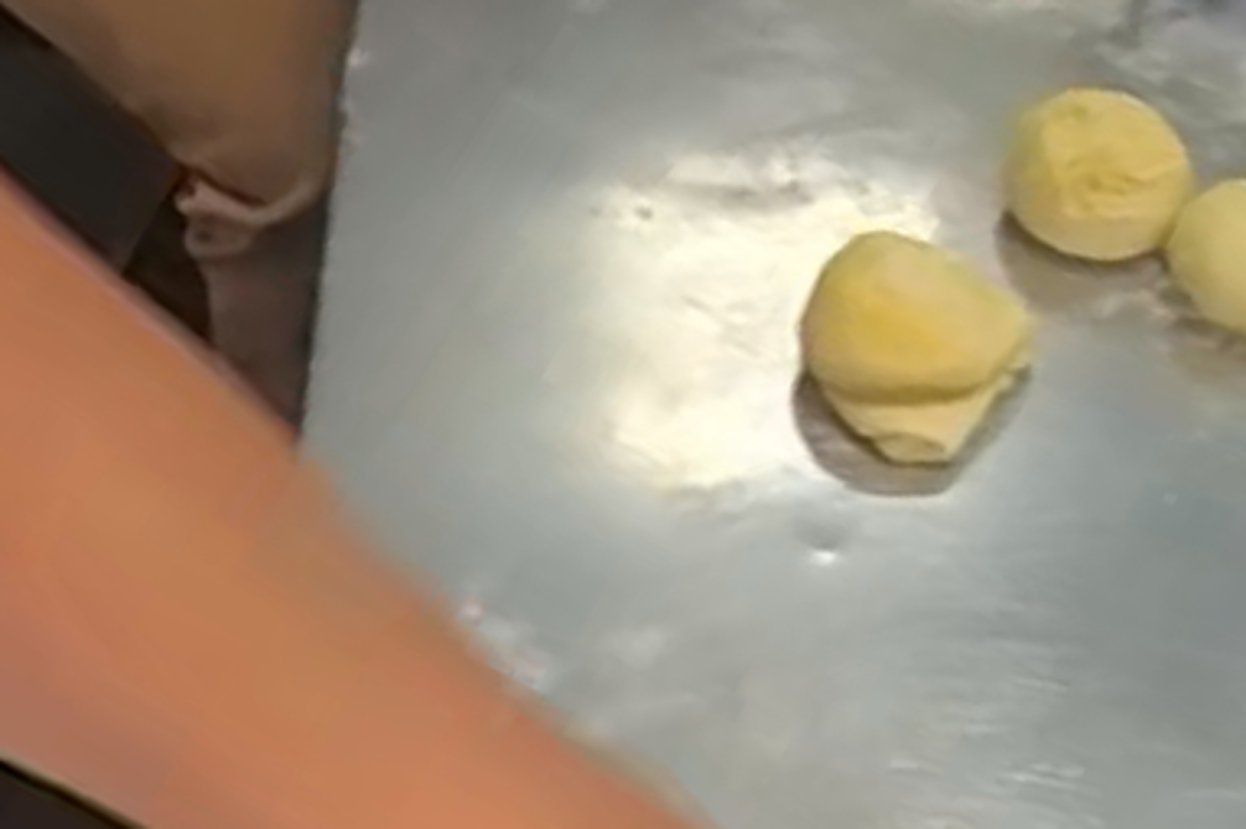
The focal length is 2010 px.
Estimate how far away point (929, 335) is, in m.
0.458
